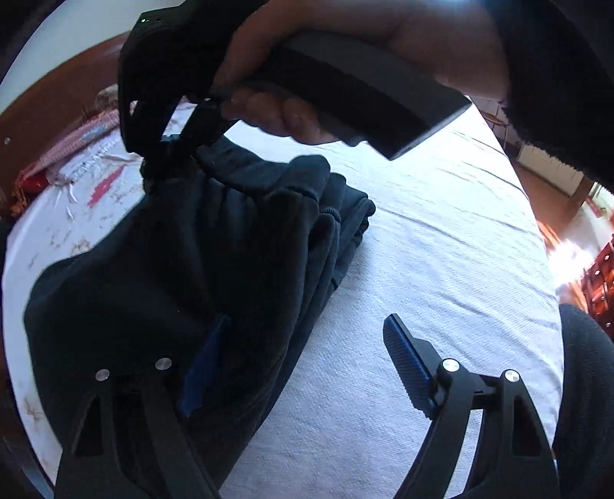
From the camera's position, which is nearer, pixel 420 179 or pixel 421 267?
pixel 421 267

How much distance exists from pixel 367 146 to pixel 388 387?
0.850 feet

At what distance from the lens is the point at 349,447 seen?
9.3 centimetres

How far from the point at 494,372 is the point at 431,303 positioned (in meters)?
0.071

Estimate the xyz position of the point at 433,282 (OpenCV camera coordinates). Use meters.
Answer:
(0.089, 0.017, 0.148)

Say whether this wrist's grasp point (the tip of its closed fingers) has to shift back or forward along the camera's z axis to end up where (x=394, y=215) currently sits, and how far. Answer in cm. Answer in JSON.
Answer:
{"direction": "forward", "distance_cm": 5.6}

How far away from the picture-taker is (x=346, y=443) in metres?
0.094

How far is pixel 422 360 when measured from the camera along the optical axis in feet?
0.235

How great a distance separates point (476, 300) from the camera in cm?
13.6

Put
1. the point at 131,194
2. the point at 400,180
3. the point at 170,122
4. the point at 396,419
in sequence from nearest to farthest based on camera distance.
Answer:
the point at 396,419, the point at 400,180, the point at 131,194, the point at 170,122

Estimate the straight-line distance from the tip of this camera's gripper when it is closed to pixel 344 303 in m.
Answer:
0.028

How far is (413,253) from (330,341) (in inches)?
3.53

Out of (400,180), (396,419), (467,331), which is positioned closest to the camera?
(396,419)

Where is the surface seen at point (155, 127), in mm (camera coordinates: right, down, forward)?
(-98, -85, 113)

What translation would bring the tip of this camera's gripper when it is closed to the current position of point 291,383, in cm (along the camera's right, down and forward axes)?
(-0.8, 3.4, -1.3)

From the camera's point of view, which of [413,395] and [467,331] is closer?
[413,395]

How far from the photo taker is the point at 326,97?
0.212 feet

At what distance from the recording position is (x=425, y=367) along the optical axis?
0.069 m

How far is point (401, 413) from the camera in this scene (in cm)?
10.1

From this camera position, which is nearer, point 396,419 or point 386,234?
point 396,419

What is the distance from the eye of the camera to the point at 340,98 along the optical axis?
0.063 metres

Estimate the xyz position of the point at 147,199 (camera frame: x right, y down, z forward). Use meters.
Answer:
(-0.121, -0.044, 0.146)

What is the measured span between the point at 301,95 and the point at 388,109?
31 millimetres

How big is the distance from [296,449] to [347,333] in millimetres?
74

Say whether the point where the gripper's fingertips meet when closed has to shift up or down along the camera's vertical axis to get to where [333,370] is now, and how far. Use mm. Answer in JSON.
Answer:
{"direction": "down", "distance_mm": 28}

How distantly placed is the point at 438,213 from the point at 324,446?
0.654ft

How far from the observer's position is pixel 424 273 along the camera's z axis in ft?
0.501
